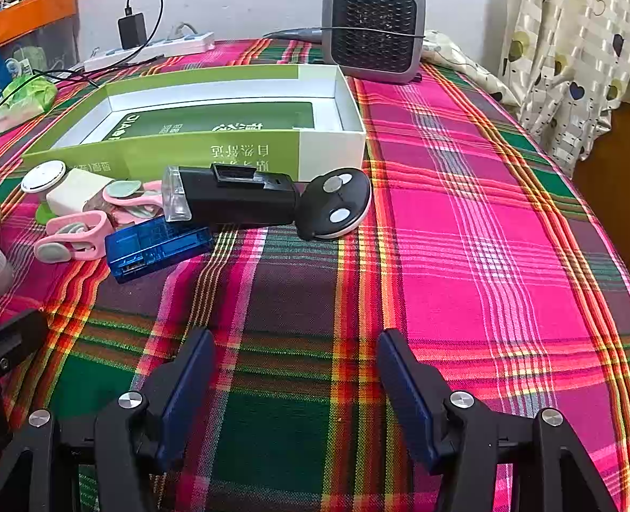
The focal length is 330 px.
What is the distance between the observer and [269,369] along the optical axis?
118mm

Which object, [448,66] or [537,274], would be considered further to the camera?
[448,66]

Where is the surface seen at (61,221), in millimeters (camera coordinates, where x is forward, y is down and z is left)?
(144, -19, 141)

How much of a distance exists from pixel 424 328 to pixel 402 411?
0.05 meters

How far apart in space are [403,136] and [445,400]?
22.4 centimetres

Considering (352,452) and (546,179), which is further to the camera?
(546,179)

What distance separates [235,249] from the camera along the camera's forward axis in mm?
158

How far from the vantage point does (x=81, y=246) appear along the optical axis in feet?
0.46

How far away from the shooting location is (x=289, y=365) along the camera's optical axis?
120mm

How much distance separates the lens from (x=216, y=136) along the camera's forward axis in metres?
0.17

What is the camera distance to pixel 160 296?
136 mm

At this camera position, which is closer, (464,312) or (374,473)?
(374,473)

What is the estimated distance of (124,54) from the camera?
0.43 metres

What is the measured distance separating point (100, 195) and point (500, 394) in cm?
22.5

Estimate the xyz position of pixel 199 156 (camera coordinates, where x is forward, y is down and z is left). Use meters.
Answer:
(0.177, -0.058, 0.067)

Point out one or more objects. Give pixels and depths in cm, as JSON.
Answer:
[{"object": "translucent blue USB dongle", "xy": [159, 246], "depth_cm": 14.1}]

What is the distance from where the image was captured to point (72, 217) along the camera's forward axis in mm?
146

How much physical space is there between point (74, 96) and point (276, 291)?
455 millimetres
